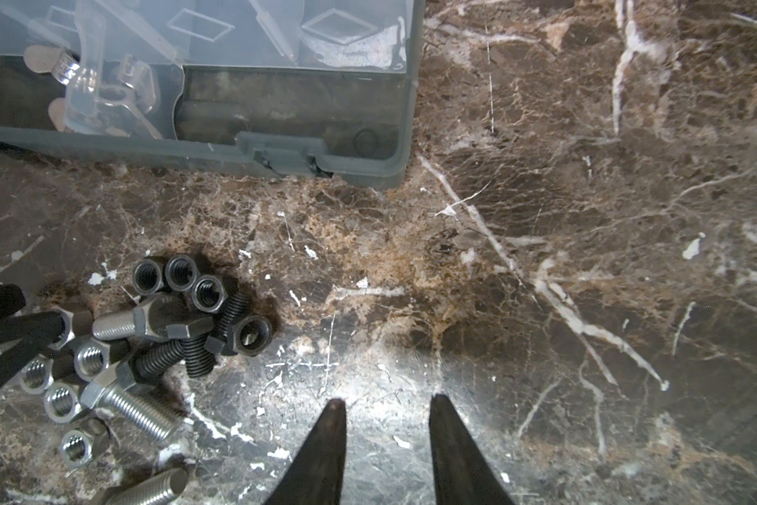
- Would cropping away the left half of this picture keep the hex nut at 84,442 in view?
- no
- The hex nut at 84,442 would fall on which page of a book spread, left or right, if the image is printed mirrored?
- right
